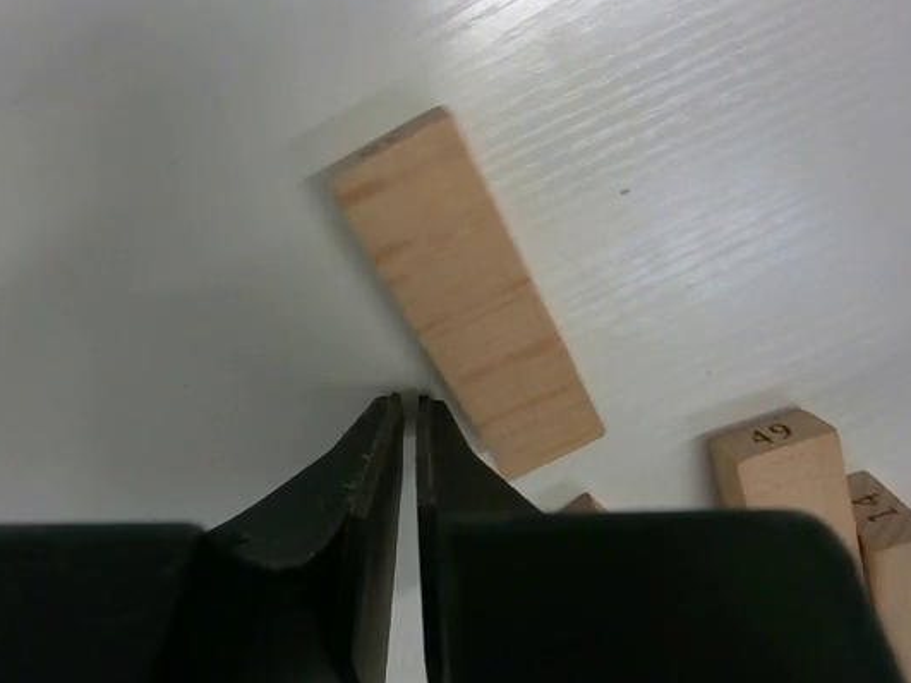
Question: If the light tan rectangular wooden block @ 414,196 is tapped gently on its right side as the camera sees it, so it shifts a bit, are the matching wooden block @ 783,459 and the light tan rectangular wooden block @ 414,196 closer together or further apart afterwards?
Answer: Further apart.

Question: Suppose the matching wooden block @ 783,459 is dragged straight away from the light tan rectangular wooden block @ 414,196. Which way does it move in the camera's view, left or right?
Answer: Right.

